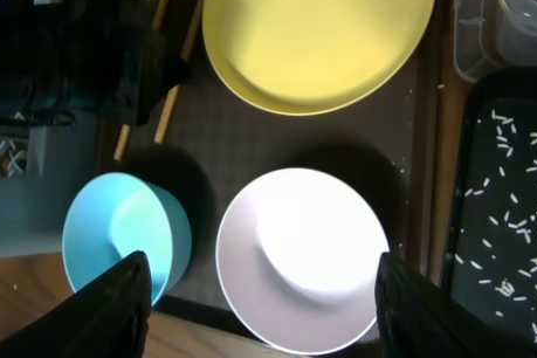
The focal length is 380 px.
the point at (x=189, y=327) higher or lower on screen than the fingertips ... Lower.
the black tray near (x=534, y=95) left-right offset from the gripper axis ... Right: 17.6 centimetres.
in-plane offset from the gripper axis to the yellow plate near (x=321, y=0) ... Right: 4.9 centimetres, then up: 5.1 centimetres.
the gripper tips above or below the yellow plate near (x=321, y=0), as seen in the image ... Below.
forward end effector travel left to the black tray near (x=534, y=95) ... 16.4 centimetres.
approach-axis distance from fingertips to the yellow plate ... 25.7 centimetres.
